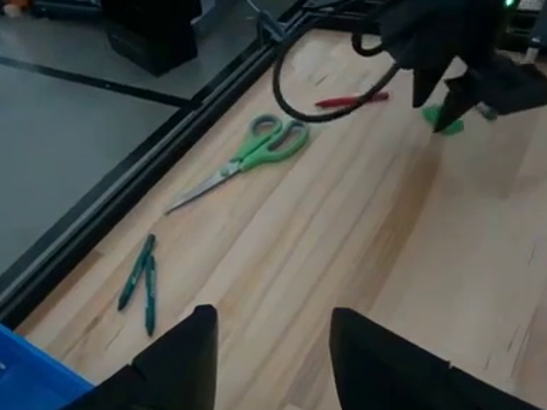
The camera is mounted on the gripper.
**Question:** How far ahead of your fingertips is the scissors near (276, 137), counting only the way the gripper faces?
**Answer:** 43.9 cm

